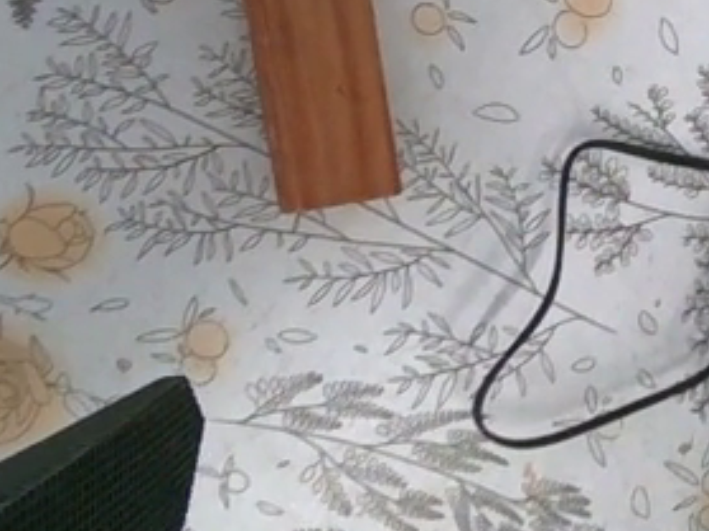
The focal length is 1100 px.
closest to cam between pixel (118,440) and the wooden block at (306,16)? Pixel (118,440).
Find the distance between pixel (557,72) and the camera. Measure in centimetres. 28.0 cm.
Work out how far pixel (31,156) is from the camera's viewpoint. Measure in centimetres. 27.7 cm.
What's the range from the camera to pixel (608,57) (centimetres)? 28.0 cm.
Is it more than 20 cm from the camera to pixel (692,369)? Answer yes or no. Yes.
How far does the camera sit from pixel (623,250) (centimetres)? 28.4 cm.
